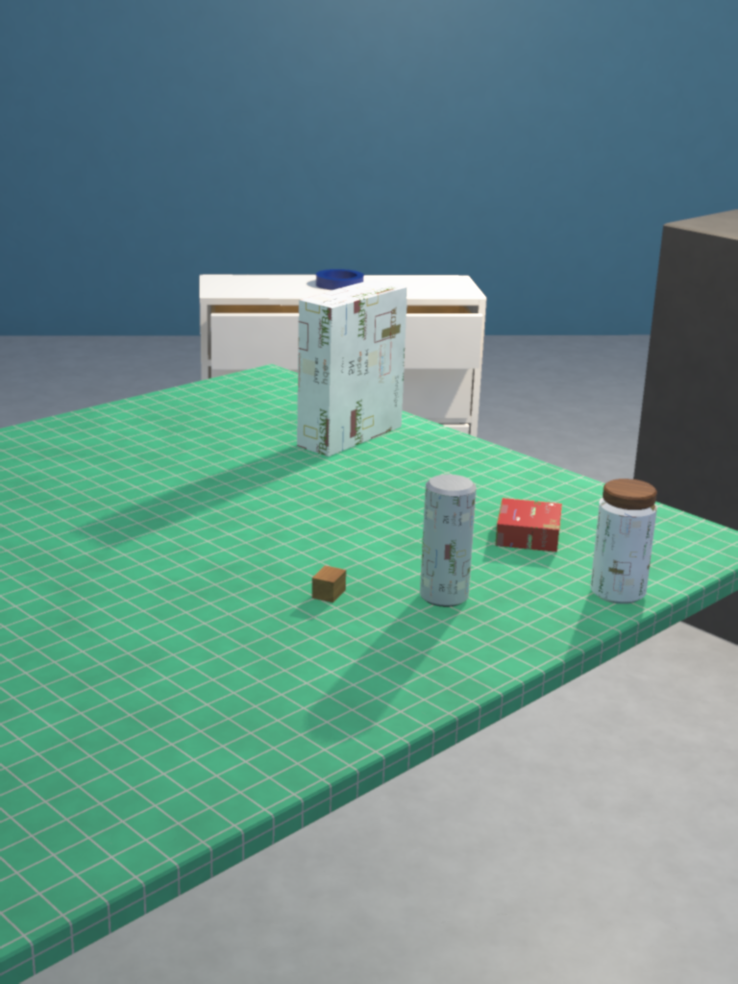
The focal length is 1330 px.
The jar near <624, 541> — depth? The depth at the jar near <624, 541> is 1.39 meters.
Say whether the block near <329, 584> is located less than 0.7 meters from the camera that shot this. no
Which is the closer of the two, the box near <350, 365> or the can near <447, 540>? Of the box near <350, 365> and the can near <447, 540>, the one in front from the camera's view is the can.
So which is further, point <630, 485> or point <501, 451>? Of point <630, 485> and point <501, 451>, the one farther from the camera is point <501, 451>.
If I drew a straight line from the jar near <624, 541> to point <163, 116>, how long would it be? distance from the jar near <624, 541> to point <163, 116> is roughly 3.69 meters
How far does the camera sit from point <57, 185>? Judging by eye, point <57, 185> is 4.72 meters from the camera.
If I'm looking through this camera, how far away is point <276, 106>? Point <276, 106> sits 4.71 meters from the camera.
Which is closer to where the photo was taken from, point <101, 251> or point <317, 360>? Looking at point <101, 251> and point <317, 360>, what sits nearer the lens is point <317, 360>.
